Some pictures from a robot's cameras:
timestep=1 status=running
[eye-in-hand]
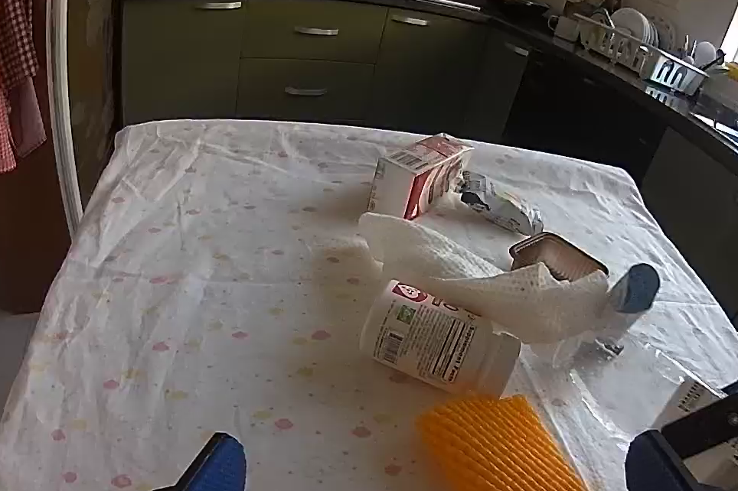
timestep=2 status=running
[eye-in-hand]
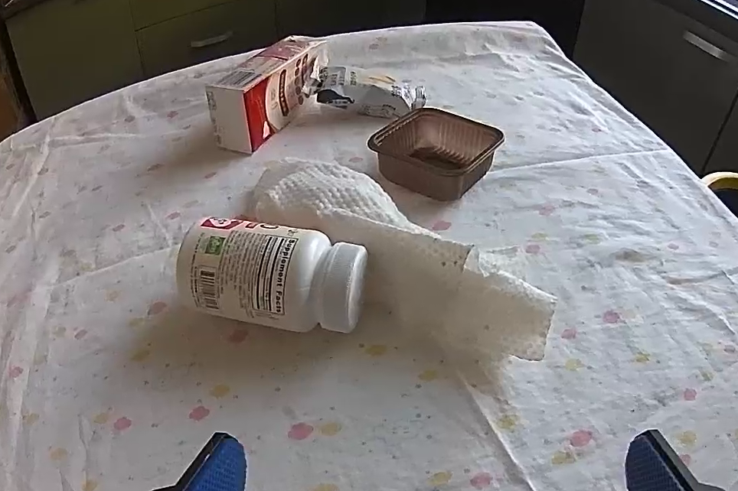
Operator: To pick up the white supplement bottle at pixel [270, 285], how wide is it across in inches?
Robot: In reality, the white supplement bottle at pixel [270, 285] is 1.8 inches wide.
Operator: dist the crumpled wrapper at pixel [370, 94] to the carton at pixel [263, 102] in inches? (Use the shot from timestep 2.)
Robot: The segment joining the crumpled wrapper at pixel [370, 94] and the carton at pixel [263, 102] has a length of 3.2 inches.
